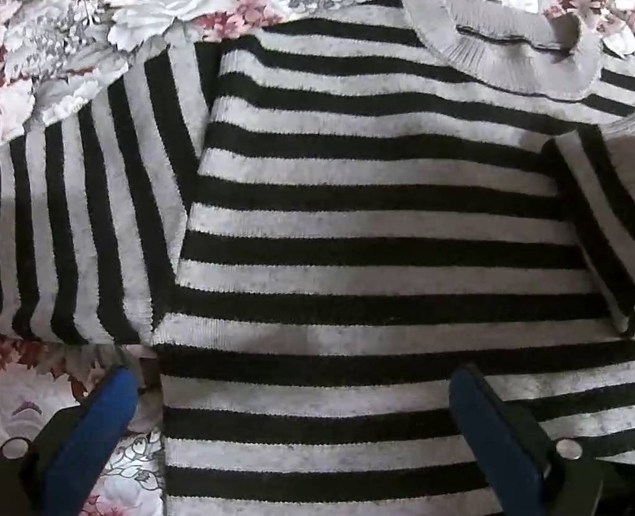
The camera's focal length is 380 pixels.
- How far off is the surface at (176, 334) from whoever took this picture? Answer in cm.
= 15.2
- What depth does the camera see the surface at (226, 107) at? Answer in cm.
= 16.6
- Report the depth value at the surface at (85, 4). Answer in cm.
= 19.8
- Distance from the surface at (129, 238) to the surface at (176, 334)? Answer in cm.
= 5.3
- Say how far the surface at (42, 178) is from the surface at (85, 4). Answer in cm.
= 14.8
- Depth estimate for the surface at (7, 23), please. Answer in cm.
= 18.6
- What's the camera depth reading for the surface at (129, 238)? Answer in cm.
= 16.5
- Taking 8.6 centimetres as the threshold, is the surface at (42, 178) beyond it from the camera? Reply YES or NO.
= YES
